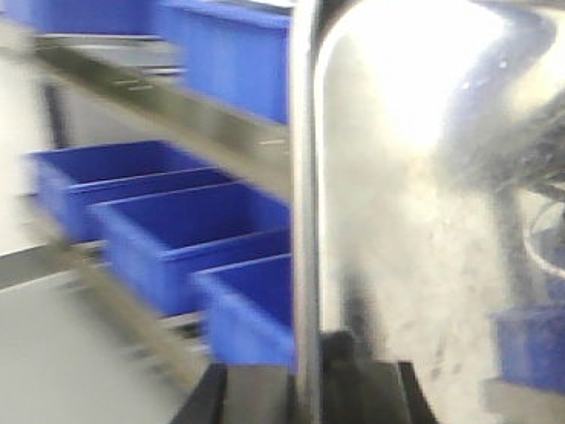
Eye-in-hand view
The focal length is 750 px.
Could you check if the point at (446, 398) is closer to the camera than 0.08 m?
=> No
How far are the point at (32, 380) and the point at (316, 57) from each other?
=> Roughly 1.953 m
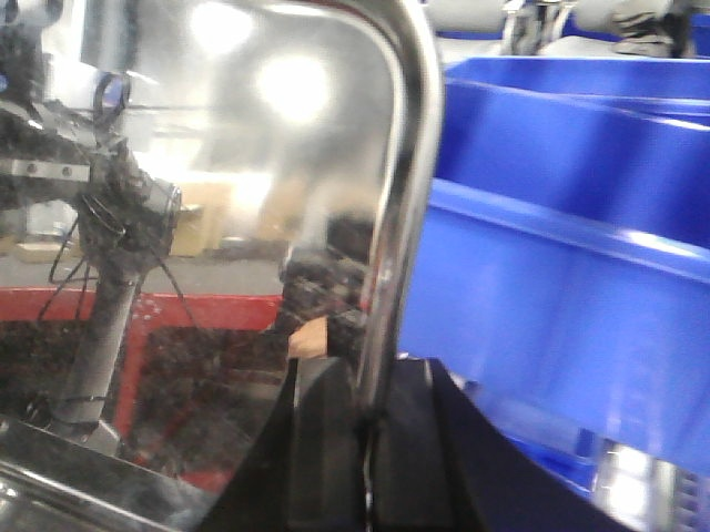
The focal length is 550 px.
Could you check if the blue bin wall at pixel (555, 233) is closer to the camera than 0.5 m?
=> Yes
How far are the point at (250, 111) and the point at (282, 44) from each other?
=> Roughly 0.020 m
